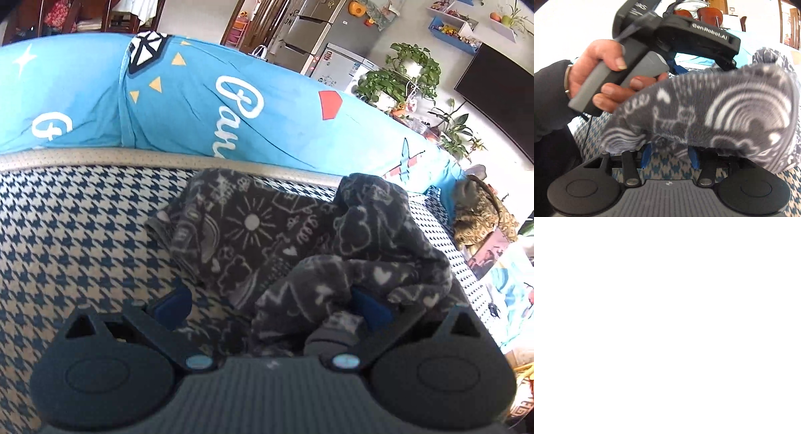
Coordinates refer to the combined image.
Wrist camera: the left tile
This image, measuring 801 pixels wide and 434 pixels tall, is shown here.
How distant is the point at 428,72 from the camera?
123.4 cm

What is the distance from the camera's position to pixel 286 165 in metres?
0.448

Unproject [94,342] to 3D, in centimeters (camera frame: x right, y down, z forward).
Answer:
(-5.9, 3.7, 6.1)

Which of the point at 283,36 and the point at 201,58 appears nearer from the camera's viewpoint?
the point at 201,58

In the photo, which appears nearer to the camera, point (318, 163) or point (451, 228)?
point (318, 163)

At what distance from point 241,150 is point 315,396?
1.289 feet

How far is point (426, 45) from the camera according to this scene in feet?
4.373

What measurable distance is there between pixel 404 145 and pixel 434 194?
10.31 inches

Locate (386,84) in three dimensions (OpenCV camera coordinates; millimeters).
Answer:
(786, -1006, 1377)

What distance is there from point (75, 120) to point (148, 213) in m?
0.190

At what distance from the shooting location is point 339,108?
0.431 meters

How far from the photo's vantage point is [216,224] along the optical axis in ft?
0.800

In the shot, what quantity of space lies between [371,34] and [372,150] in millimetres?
2197

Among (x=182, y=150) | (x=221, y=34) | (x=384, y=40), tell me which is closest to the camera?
(x=182, y=150)

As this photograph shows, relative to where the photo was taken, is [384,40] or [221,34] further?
[221,34]

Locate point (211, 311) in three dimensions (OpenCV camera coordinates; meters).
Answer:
(-0.060, 0.081, 0.233)

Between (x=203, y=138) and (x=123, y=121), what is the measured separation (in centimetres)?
12.8

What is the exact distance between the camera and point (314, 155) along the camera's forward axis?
1.515ft

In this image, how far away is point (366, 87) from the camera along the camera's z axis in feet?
4.829

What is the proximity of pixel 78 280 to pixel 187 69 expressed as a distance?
0.303m

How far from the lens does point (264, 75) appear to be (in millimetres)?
340

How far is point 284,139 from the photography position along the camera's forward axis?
16.40 inches

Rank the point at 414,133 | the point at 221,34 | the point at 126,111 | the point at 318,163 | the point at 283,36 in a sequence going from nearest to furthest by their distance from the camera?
the point at 126,111
the point at 318,163
the point at 414,133
the point at 283,36
the point at 221,34
